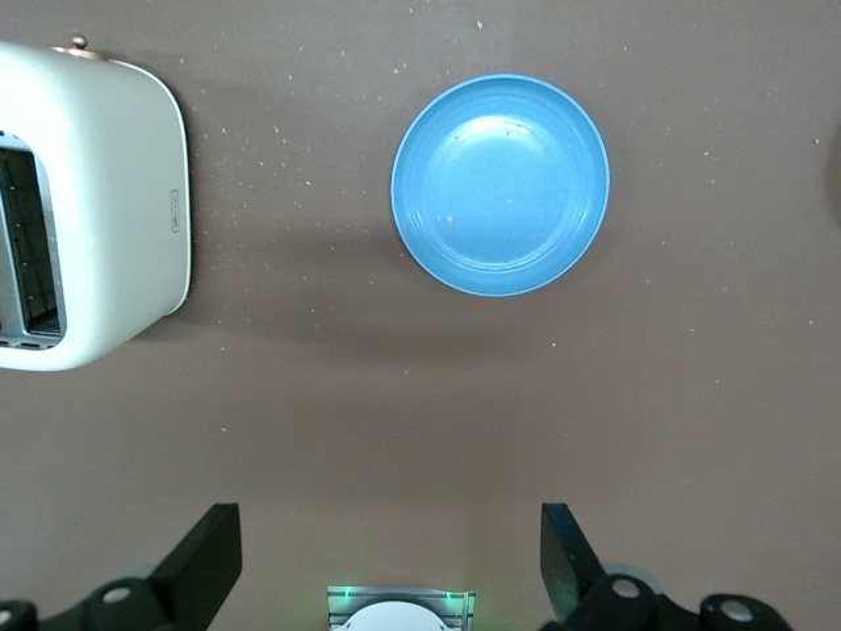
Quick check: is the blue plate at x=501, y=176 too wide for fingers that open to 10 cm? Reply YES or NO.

YES.

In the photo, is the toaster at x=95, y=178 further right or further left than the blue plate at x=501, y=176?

left

